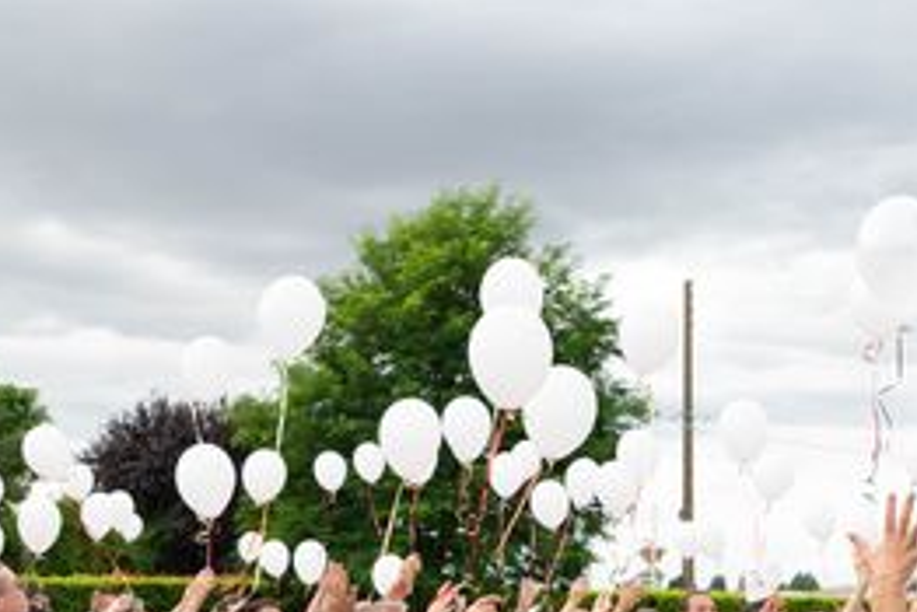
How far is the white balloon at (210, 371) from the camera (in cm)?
871.9
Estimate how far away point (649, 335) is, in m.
7.793
